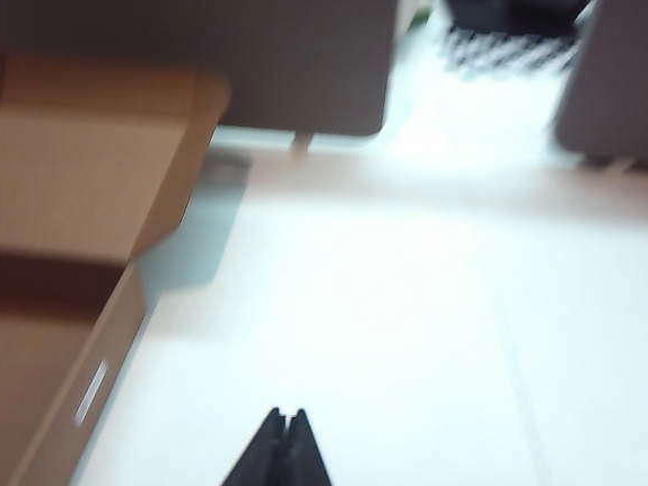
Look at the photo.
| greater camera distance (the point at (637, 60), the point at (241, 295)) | The point at (637, 60). |
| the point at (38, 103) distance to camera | 54.1 centimetres. |
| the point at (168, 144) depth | 52.4 centimetres. |
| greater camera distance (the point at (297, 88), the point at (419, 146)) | The point at (419, 146). |
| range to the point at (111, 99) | 54.0 centimetres. |
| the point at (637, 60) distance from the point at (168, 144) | 51.6 centimetres. |
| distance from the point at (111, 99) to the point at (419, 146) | 38.6 centimetres. |
